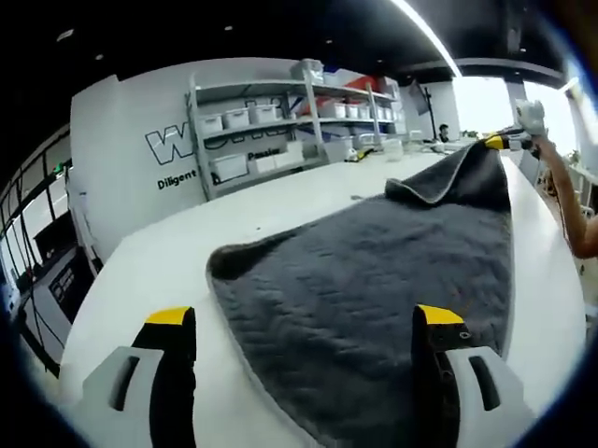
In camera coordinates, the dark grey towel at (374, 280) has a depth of 19.4 cm.
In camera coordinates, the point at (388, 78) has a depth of 384.0 cm.
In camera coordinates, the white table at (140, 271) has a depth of 30.9 cm.
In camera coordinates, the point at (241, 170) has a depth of 225.2 cm.
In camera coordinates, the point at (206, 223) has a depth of 52.6 cm.
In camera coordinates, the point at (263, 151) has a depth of 273.9 cm.
